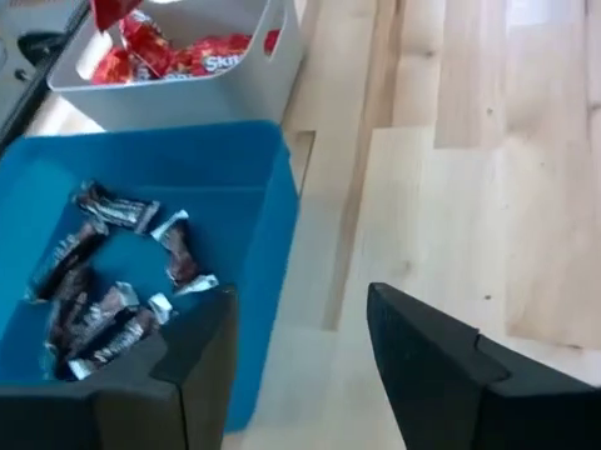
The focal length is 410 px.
Operator: The teal tray at column 271, row 250: how far in front of the fingers, along the direction the hand points?
A: 8.3 centimeters
B: 12.3 centimeters
Robot: B
Operator: Looking at the image, how far left or right of the fingertips is the teal tray at column 271, row 250?
Robot: 0.9 centimeters to the left
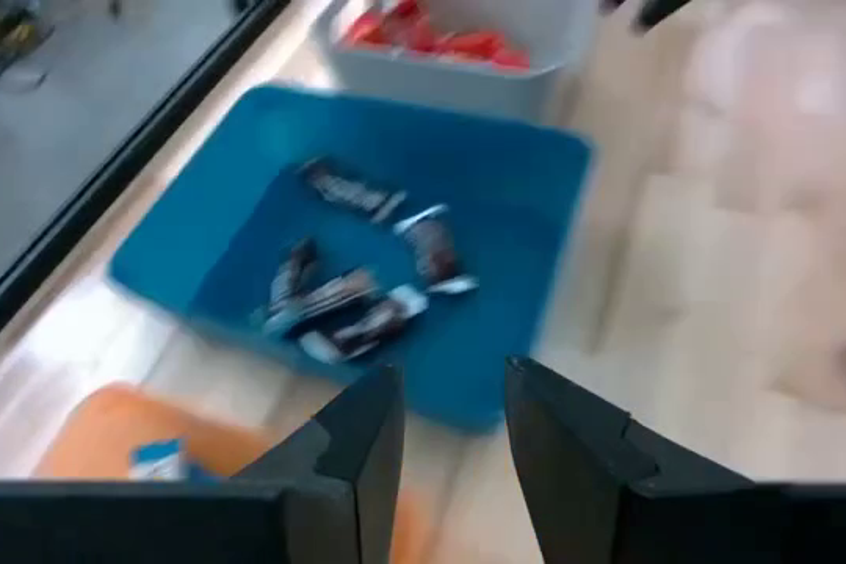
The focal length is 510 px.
Operator: The orange tray at column 91, row 462: how far in front of the fingers, along the direction the hand points?
A: 11.8 centimeters
B: 8.4 centimeters
Robot: A
Operator: Looking at the image, how far left or right of the fingertips is the orange tray at column 91, row 462?
A: 17.6 centimeters to the left
B: 17.6 centimeters to the right
Robot: A
